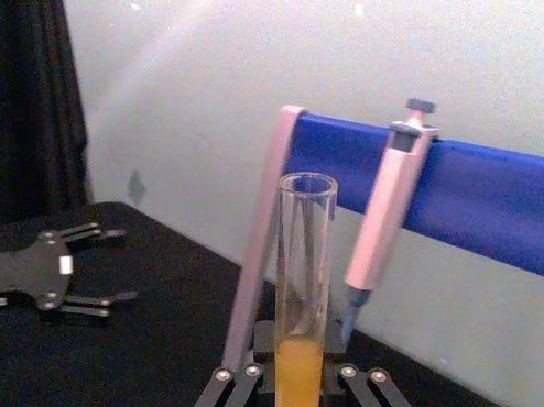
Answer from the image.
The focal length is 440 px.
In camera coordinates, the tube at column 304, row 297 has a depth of one hundred twenty-six millimetres.
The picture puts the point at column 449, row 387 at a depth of four hundred thirty-eight millimetres.
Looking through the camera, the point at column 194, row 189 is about seven hundred seven millimetres away.
